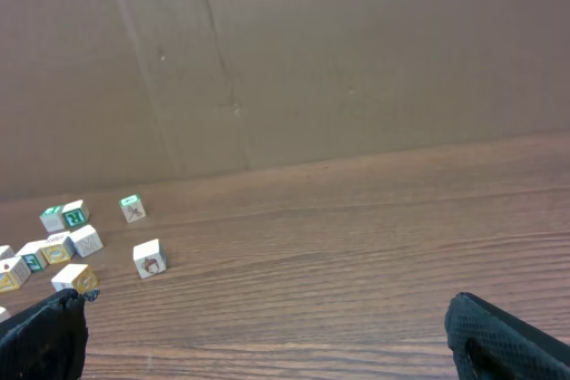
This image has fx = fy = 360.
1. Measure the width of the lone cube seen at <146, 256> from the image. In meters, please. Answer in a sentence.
Edge to edge, the lone cube seen at <146, 256> spans 0.036m.
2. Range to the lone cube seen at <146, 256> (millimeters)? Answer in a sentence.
The range from the camera to the lone cube seen at <146, 256> is 417mm.
